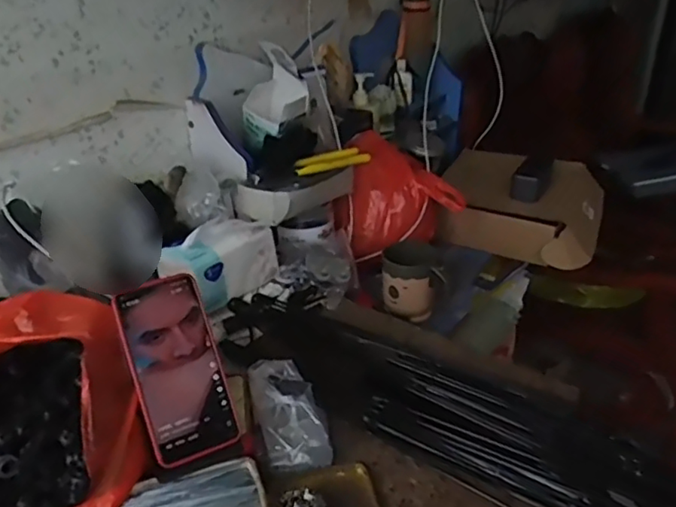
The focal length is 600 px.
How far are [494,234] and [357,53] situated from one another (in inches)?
20.33

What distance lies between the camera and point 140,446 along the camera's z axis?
531mm

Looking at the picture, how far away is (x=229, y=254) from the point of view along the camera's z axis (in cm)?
81.7

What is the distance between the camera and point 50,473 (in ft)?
1.619

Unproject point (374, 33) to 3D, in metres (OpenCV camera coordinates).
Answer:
(0.081, -0.491, 1.337)

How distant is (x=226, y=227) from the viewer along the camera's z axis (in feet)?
2.698

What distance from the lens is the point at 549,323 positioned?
1.671 metres

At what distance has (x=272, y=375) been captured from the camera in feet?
2.100

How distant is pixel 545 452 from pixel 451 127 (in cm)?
101.4

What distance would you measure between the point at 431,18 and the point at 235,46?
1.562 ft

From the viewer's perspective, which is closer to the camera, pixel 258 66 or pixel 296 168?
pixel 296 168

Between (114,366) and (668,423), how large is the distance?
1.457 metres

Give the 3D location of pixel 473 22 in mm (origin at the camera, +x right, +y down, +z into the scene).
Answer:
(305, -522, 1356)

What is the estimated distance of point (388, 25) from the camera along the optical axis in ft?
4.496

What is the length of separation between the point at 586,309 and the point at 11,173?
1.503 metres

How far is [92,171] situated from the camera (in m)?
0.860

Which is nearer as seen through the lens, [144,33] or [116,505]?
[116,505]

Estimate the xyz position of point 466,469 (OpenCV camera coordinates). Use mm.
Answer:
(126, 212, 589)

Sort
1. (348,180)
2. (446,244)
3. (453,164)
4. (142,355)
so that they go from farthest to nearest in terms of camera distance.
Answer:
(453,164) → (446,244) → (348,180) → (142,355)

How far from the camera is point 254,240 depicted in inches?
32.95

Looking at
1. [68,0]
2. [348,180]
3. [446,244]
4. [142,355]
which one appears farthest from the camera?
[446,244]

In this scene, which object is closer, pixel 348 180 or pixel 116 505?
pixel 116 505
